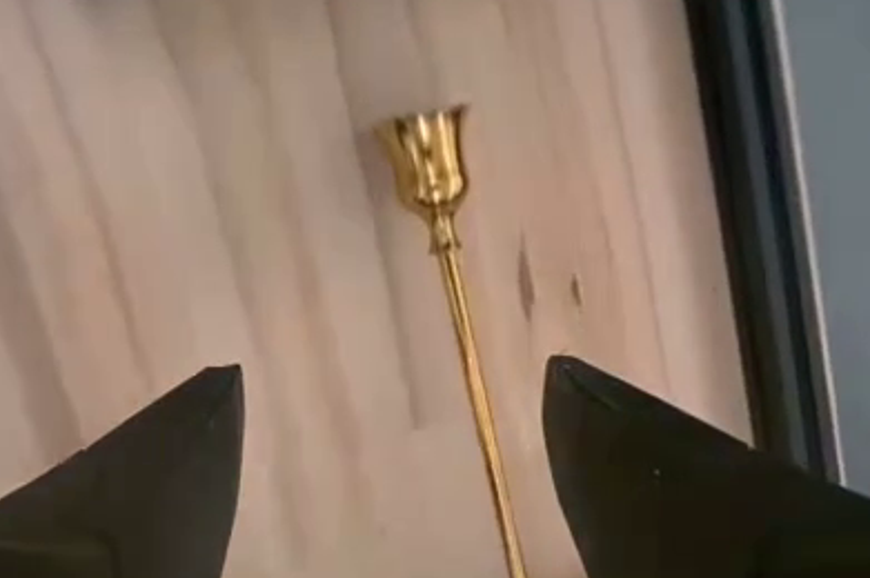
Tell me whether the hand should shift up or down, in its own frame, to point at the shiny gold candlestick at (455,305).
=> Down
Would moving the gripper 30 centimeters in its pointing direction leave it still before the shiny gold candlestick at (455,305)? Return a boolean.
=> False
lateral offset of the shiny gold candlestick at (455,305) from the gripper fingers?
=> Right 3.3 centimeters
